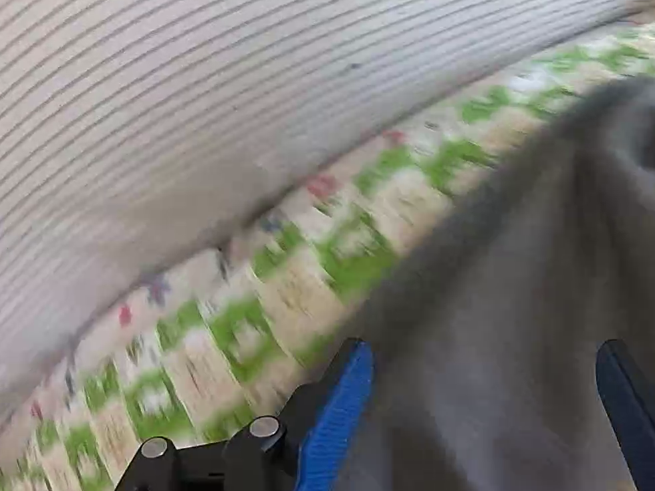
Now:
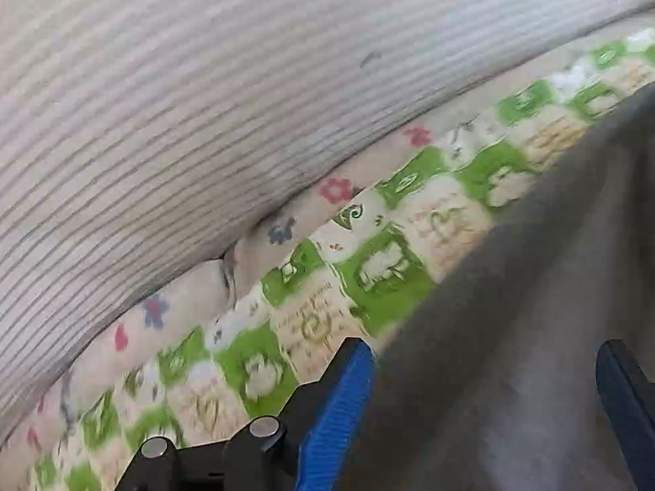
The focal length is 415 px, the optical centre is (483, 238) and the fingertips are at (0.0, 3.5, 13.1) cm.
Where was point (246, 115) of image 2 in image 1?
[242, 117]
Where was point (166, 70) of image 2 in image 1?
[167, 79]
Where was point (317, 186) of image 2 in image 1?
[306, 183]
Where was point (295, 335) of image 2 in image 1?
[279, 305]
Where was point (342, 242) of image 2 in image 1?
[322, 226]
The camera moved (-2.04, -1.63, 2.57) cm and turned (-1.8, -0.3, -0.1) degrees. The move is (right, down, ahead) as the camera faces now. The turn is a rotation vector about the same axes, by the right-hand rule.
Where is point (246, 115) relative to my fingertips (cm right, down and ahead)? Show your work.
Match in image 1: (242, 117)
Lens distortion: too large to triangulate
Depth by eye ≈ 21.9 cm
Right of the camera ≈ -14.7 cm
Down from the camera ≈ -7.6 cm
From the fingertips = (right, down, depth) - fingertips = (-14.7, -7.6, 21.9) - (0.0, 3.5, 13.1) = (-14.7, -11.1, 8.8) cm
If I closed now, would that point be between the fingertips? no
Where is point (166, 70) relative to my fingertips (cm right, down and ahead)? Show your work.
Match in image 1: (167, 79)
Lens distortion: too large to triangulate
Depth by eye ≈ 15.8 cm
Right of the camera ≈ -16.7 cm
Down from the camera ≈ -8.9 cm
From the fingertips = (right, down, depth) - fingertips = (-16.7, -8.9, 15.8) - (0.0, 3.5, 13.1) = (-16.7, -12.4, 2.7) cm
If I closed now, would that point be between the fingertips? no
